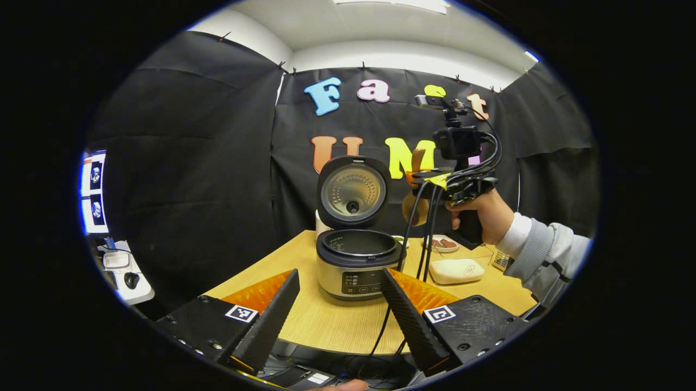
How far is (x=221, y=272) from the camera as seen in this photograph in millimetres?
691

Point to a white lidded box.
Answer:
(455, 270)

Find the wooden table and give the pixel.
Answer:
(331,323)

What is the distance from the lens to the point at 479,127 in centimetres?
92.5

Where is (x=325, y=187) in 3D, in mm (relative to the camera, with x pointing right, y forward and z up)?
(-60, 488, 30)

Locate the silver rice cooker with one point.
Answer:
(356, 269)

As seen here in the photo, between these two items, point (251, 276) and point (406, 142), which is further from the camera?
point (406, 142)

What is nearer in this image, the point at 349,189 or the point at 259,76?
the point at 349,189

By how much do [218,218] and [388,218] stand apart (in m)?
0.988

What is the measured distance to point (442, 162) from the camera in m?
1.019

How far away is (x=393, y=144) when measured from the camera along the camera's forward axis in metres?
1.045

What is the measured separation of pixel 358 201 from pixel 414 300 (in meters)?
0.446

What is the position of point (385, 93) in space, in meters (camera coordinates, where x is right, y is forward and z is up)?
(0.277, 1.000, 0.828)

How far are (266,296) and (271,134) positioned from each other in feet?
3.732

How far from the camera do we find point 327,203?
19.91 inches

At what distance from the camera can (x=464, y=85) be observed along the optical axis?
2.966 ft

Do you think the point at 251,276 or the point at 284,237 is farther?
the point at 284,237

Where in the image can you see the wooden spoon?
[414, 209]

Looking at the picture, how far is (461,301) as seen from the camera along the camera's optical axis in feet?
0.217

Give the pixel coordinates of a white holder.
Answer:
(319,222)

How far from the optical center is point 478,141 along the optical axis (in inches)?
7.96

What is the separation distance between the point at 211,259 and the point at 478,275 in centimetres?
117.0
